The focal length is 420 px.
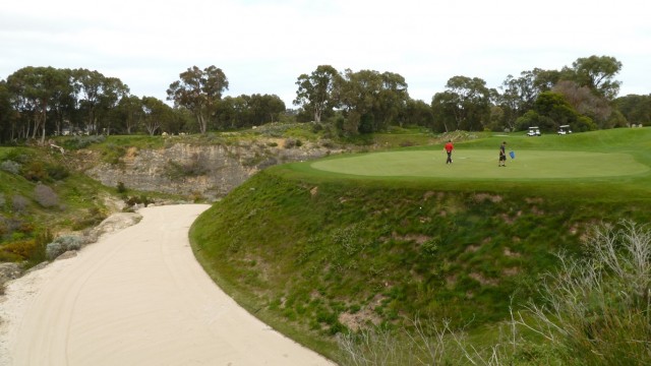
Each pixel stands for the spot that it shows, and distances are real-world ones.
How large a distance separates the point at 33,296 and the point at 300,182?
1424 centimetres

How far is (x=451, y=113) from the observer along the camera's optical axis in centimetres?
7906

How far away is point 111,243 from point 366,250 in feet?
67.0

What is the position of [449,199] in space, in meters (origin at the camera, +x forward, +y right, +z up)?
(17.19, 5.12, -0.70)

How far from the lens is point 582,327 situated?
6.37 metres

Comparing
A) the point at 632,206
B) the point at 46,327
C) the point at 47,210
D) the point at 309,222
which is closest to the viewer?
the point at 632,206

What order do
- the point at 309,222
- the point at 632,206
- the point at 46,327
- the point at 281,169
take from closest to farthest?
the point at 632,206, the point at 46,327, the point at 309,222, the point at 281,169

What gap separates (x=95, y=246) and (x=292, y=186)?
1475cm

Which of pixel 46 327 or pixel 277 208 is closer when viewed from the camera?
pixel 46 327

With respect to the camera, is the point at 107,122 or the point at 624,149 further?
the point at 107,122

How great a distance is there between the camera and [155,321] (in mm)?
16188

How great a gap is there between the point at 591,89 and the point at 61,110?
90.9 meters

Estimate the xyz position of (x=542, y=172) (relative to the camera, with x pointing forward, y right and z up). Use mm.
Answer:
(20016, 10474, 515)

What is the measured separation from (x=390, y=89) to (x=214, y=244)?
53.3 meters

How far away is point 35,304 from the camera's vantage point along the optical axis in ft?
61.0

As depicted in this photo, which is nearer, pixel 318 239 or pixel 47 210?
pixel 318 239

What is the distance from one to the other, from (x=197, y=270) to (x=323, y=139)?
1899 inches

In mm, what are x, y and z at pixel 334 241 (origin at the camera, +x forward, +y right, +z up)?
(18328, 382, -2583)

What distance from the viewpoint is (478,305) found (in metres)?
13.1

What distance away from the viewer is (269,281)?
1836cm

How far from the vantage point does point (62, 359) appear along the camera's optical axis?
14.0m

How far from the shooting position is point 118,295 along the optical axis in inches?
753

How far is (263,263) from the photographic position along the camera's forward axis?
1972 cm
